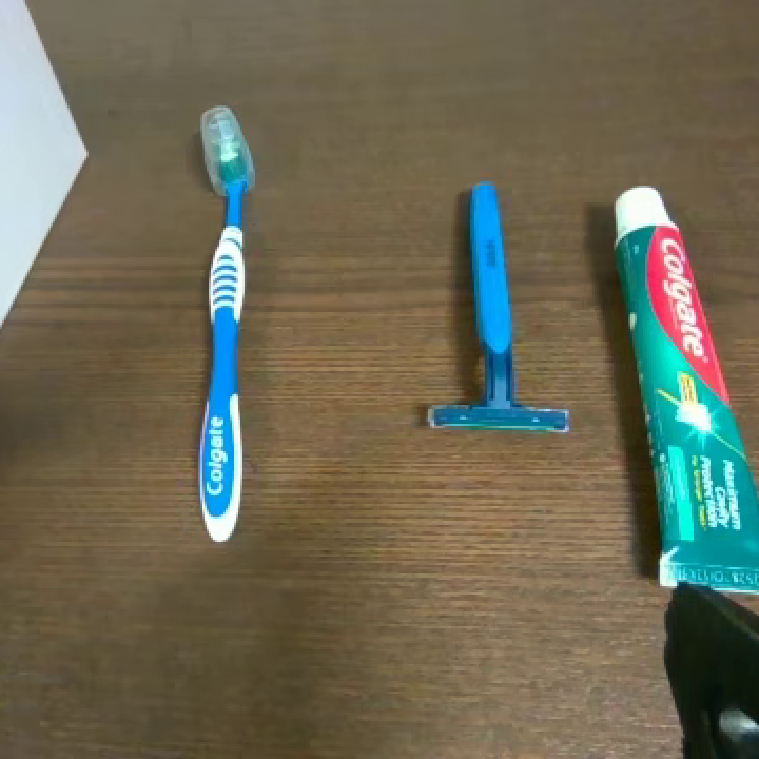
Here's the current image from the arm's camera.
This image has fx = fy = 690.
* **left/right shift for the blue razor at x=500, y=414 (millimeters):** right: 61
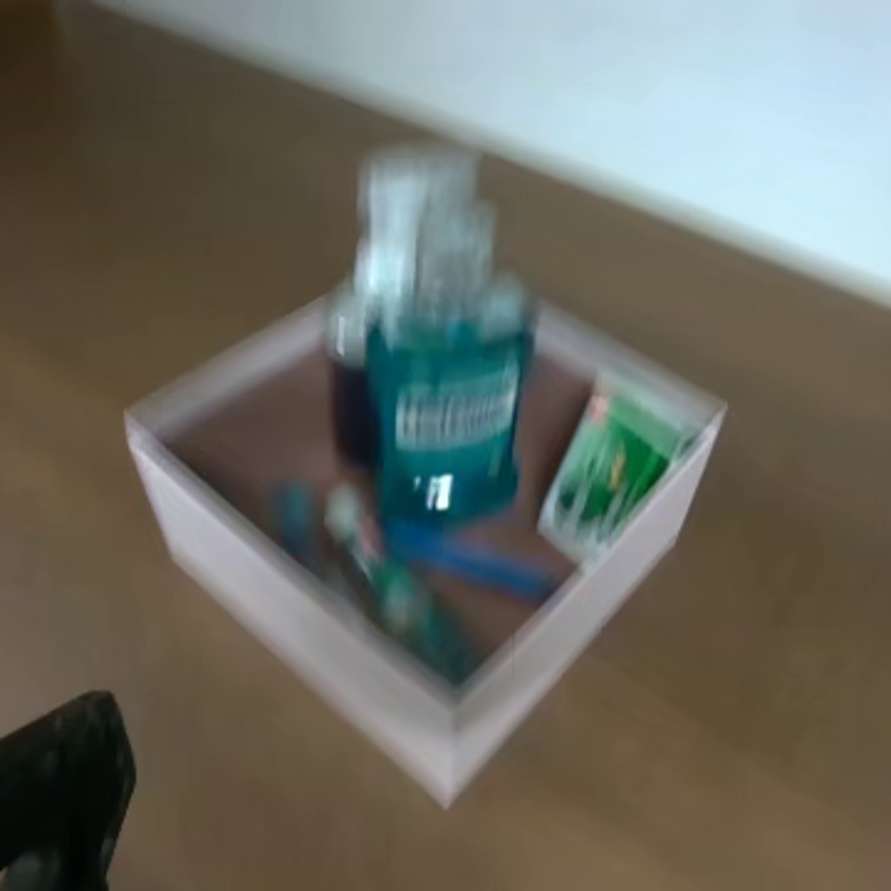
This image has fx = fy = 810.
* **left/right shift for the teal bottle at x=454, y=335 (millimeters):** left: 28
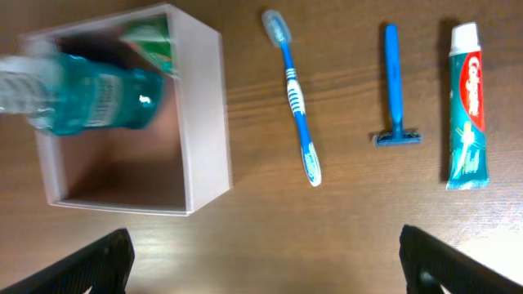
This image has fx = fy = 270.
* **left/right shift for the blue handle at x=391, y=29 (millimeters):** right: 122
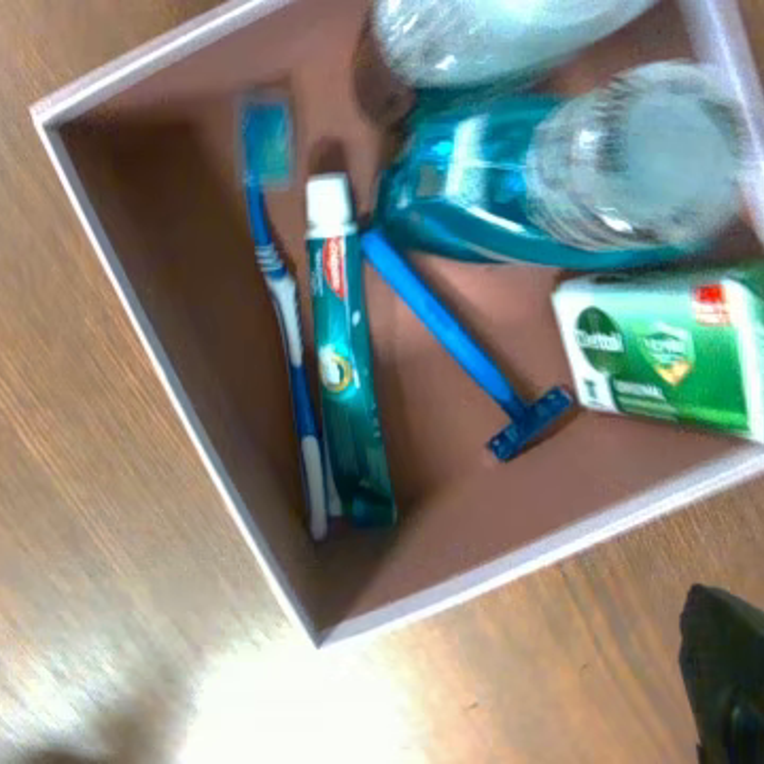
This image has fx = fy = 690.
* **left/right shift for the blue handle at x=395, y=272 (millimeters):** right: 31
